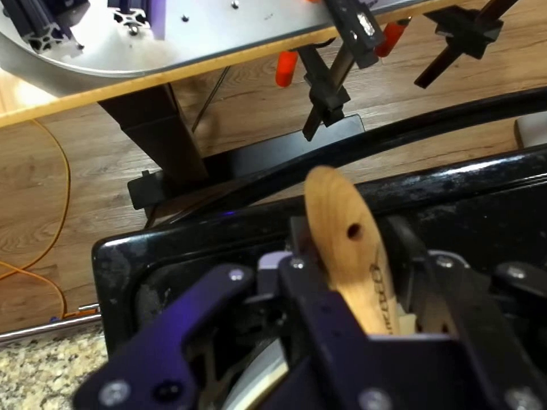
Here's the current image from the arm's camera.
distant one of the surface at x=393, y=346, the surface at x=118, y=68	The surface at x=118, y=68.
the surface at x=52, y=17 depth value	28.6 cm.
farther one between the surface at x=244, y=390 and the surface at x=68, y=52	The surface at x=68, y=52.
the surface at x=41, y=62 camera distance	31.3 cm.
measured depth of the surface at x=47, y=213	115.4 cm.
